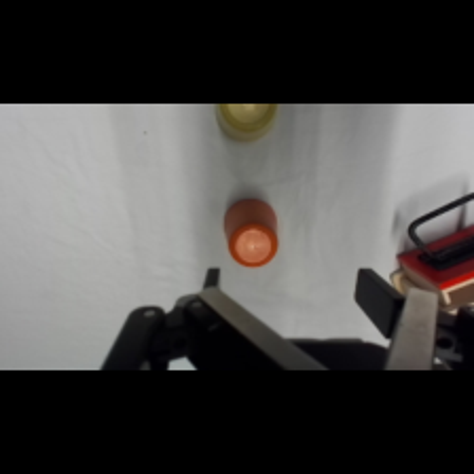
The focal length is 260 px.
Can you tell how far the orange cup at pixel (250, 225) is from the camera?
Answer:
About 29.3 centimeters from the camera.
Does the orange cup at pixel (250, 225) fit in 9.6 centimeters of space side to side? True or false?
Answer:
true
